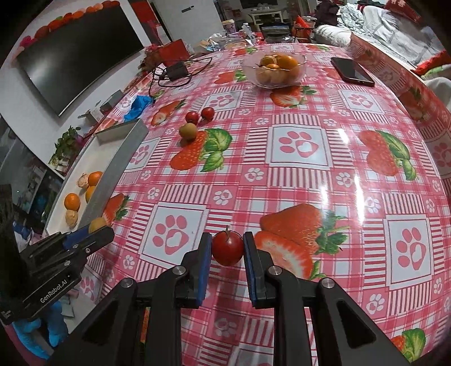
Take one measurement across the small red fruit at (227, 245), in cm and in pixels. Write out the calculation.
True size ~ 2.4 cm
Endpoints: (217, 262), (237, 232)
Size in the image = sqrt((237 - 217)**2 + (262 - 232)**2) = 36 px
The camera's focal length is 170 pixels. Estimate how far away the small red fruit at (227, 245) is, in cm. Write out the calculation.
Distance from the camera = focal length * true size / size in the image = 170 * 2.4 / 36 = 11.3 cm
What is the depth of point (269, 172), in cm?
17.6
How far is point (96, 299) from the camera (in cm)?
14.9
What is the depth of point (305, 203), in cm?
14.9
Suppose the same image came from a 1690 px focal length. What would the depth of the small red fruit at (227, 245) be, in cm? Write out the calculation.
Distance from the camera = focal length * true size / size in the image = 1690 * 2.4 / 36 = 112.7 cm
